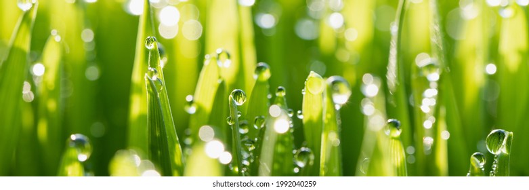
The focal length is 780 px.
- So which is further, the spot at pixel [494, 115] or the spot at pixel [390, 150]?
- the spot at pixel [494, 115]
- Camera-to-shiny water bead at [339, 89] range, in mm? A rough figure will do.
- approximately 87 mm
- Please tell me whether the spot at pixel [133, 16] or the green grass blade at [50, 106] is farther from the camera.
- the spot at pixel [133, 16]
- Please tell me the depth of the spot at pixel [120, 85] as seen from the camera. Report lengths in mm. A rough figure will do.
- approximately 114 mm
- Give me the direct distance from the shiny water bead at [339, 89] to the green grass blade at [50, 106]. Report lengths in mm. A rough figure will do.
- approximately 35 mm
